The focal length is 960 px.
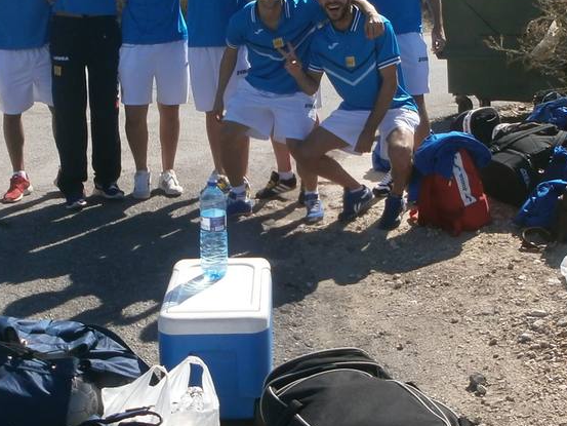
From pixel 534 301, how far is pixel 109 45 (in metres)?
3.83

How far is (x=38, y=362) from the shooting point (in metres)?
3.74

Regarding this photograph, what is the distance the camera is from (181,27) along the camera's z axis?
24.6 feet

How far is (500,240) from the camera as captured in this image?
646 cm

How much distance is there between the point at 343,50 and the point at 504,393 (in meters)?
2.96

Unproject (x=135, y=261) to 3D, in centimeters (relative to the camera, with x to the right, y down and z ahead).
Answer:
(-97, 32, 631)

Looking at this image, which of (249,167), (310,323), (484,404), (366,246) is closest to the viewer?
(484,404)

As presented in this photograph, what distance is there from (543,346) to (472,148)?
2.19 meters

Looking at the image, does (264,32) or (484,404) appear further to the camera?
(264,32)

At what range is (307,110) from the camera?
22.9 feet

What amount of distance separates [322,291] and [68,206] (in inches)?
101

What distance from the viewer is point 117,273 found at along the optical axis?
6.10 meters

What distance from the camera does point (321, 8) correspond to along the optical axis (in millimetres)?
6743

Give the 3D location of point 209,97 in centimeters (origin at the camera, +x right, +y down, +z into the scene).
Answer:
(-58, -92, 760)

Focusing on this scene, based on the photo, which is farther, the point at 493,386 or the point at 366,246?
the point at 366,246

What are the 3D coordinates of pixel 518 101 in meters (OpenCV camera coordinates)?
(2.65, -1.26, 10.81)

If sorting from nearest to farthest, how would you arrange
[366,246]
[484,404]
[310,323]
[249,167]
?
1. [484,404]
2. [310,323]
3. [366,246]
4. [249,167]

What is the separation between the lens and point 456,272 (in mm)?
5997

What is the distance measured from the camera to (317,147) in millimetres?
6833

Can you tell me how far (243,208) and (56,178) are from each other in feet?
5.94

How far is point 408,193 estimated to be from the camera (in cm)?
686

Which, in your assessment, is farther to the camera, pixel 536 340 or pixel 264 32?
pixel 264 32

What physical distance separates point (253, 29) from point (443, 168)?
1.68 metres
